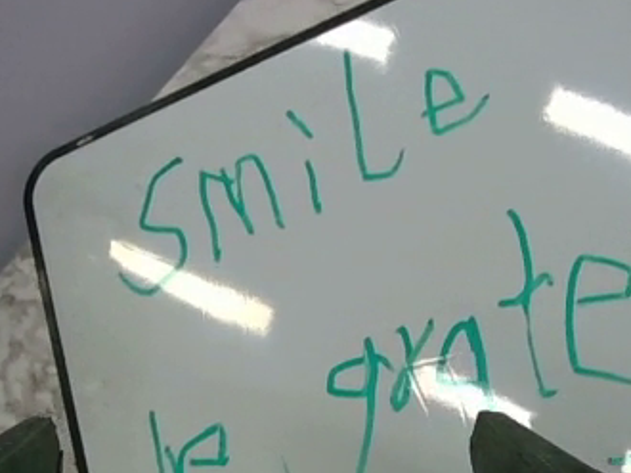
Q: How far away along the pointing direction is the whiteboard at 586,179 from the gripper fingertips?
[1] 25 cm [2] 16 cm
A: 2
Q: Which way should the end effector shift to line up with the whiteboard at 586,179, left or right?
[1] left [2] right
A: 2
